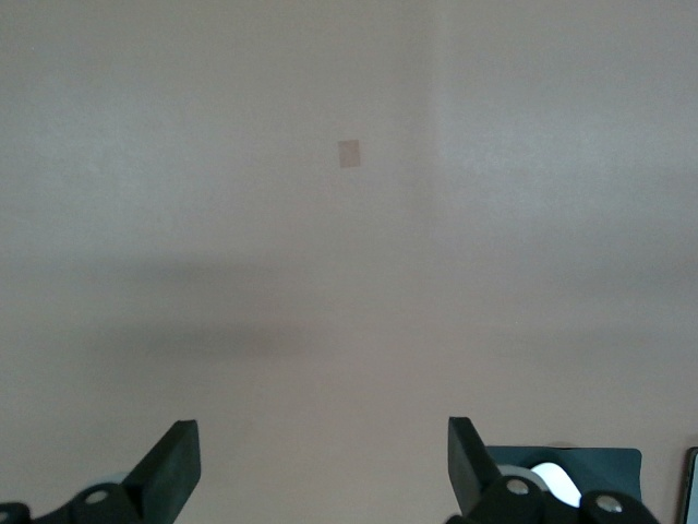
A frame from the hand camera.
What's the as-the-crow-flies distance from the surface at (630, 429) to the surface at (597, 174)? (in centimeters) Roughly 32.0 centimeters in a straight line.
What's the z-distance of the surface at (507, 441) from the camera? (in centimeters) 52.7 centimeters.
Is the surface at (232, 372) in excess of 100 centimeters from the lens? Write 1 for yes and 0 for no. 0
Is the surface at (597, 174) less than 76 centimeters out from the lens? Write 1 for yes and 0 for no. 1
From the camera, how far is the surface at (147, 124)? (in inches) I'd say 18.9 inches.
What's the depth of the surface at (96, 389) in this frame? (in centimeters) Around 52.1 centimeters.
